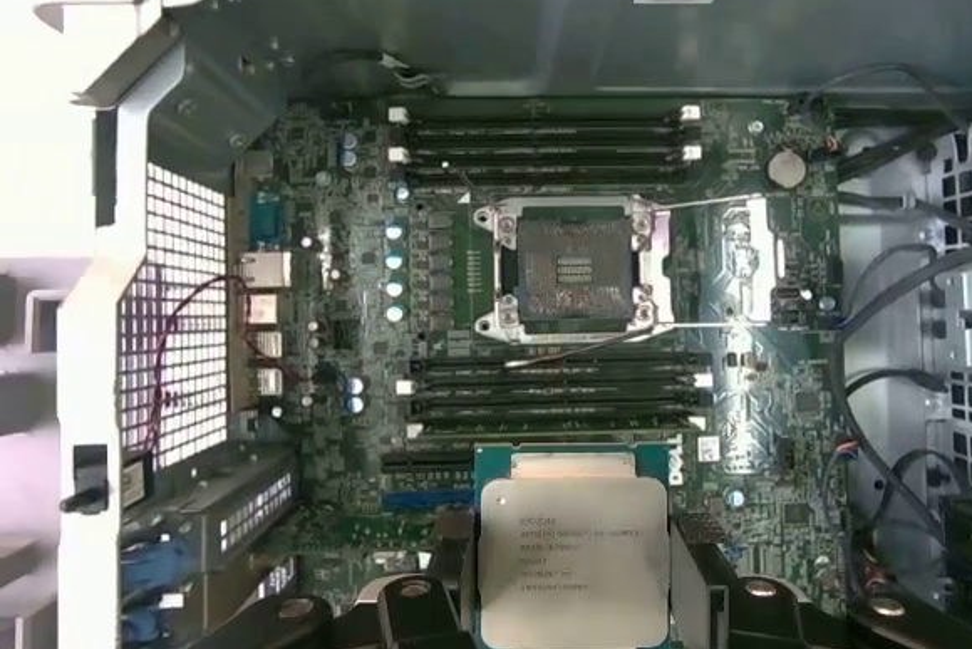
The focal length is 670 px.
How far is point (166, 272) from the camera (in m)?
0.247
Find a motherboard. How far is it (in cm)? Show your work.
Position in the image: (557, 269)
Opposite edges: (255, 354), (825, 354)
Apparent size = 825 - 255 = 570 px
Physical size ≈ 29.3 cm
Depth = focal length × physical size / apparent size = 670 × 29.3 / 570 = 34.4 cm
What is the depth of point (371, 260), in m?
0.342
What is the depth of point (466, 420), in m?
0.339
